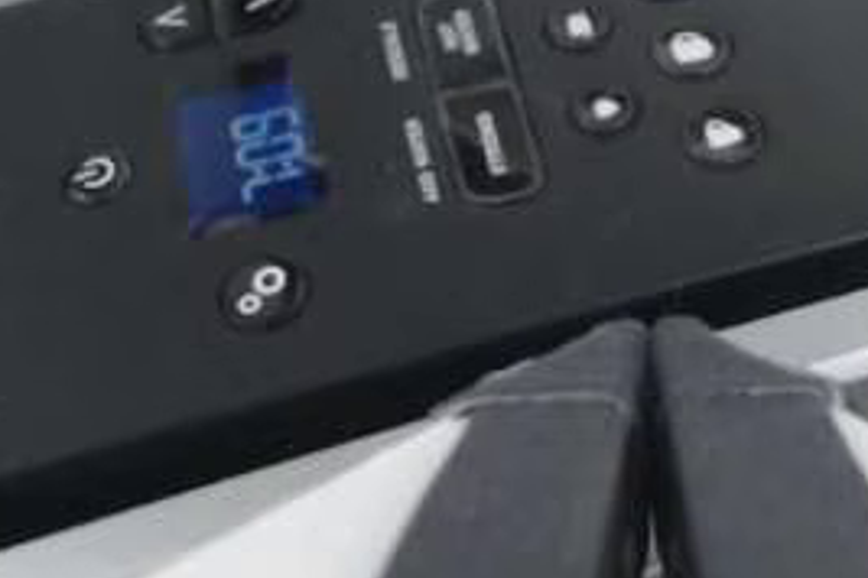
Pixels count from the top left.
Operator: Looking at this photo, what's the depth of the small blue display?
Robot: Seen from the camera, the small blue display lies at a depth of 26.2 centimeters.
Operator: Ignore everything else; how wide is the small blue display?
Robot: The span of the small blue display from edge to edge is 1.6 centimeters.
